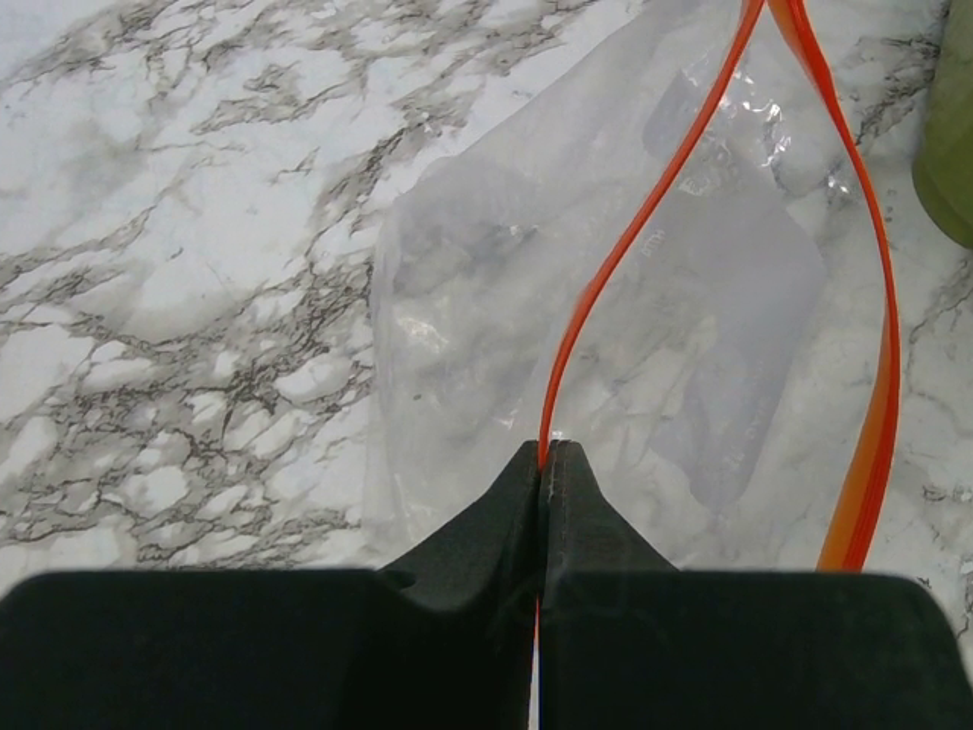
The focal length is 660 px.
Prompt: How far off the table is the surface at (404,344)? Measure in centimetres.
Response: approximately 0.0 cm

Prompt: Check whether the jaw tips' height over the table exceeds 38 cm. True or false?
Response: false

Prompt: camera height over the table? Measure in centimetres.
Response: approximately 34.6 cm

